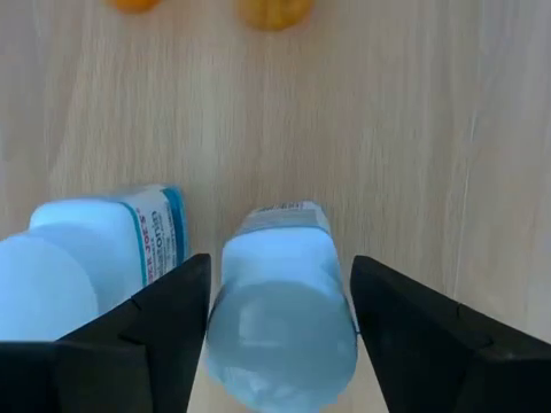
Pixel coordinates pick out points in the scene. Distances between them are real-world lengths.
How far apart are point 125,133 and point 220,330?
0.114 metres

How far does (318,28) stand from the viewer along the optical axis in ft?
0.512

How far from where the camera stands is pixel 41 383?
3.4 cm

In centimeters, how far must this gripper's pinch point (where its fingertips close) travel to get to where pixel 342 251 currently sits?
6.8

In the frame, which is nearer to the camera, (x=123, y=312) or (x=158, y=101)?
(x=123, y=312)

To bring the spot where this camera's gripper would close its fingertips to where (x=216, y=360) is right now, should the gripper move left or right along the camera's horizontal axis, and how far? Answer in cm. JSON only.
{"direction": "left", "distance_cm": 1.8}

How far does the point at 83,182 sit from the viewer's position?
0.175 meters

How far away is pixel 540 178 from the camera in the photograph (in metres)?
0.206

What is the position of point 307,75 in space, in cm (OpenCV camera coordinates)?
(1.3, -5.6, 16.0)

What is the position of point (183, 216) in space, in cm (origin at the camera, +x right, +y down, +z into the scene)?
(-4.2, 0.4, 16.7)

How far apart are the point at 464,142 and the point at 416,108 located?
0.025 m

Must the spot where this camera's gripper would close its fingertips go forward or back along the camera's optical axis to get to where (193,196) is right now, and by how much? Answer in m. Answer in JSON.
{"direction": "forward", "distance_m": 0.062}

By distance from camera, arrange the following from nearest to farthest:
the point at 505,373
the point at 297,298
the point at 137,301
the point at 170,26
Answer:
the point at 505,373
the point at 137,301
the point at 297,298
the point at 170,26

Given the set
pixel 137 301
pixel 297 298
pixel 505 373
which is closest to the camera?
pixel 505 373

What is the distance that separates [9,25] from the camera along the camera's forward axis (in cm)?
20.6

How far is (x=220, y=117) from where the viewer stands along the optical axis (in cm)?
16.5

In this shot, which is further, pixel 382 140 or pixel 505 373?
pixel 382 140

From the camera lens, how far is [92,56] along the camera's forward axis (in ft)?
0.537

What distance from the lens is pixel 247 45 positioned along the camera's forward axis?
0.521ft

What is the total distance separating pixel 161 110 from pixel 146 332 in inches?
4.98

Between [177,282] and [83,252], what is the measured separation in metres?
0.034

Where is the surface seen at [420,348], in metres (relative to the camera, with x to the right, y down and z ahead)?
(0.027, 0.027, 0.071)

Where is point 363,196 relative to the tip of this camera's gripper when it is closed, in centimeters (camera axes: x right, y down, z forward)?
(3.6, -2.4, 5.7)

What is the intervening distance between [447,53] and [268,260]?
0.117 meters

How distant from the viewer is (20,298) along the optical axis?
9.4 centimetres

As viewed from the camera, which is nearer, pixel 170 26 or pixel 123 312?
pixel 123 312

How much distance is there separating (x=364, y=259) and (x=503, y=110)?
151 mm
